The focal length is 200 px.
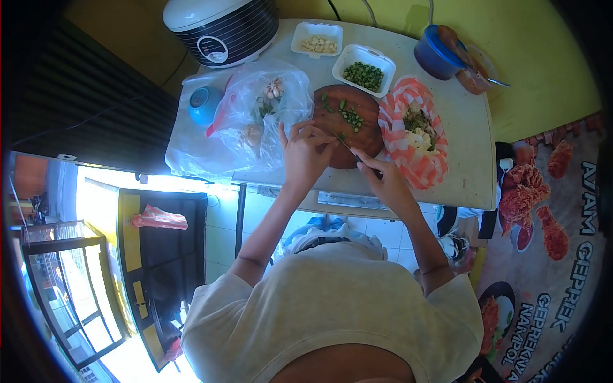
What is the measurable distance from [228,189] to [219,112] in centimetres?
103.9

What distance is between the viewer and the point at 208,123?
0.394 m

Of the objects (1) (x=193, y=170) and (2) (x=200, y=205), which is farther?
(2) (x=200, y=205)

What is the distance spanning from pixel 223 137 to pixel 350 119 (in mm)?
274

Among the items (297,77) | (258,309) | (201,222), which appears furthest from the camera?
(201,222)

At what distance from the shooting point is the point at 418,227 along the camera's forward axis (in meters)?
0.323

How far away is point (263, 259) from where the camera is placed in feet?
1.236

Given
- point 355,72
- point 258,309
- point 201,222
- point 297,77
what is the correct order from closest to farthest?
point 258,309, point 297,77, point 355,72, point 201,222

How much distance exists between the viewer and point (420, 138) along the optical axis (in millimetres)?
366

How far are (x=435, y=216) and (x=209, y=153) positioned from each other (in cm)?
156.4

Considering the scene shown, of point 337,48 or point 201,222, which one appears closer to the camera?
point 337,48

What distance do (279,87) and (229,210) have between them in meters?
1.187

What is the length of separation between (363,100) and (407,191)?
0.216m

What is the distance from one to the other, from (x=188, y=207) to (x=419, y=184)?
1.391 meters

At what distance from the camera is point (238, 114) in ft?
1.268

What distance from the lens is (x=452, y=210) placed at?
1.279 meters

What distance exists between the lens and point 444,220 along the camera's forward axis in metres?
1.290

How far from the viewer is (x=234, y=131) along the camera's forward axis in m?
0.377

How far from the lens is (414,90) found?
1.159 ft

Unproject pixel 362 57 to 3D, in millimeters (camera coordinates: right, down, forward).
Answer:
(128, -326, 405)

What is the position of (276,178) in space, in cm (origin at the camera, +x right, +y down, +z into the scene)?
(-7.4, -1.9, 41.6)

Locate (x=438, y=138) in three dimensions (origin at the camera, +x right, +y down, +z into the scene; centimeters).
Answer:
(29.1, -11.2, 37.4)

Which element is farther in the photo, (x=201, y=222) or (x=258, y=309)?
(x=201, y=222)
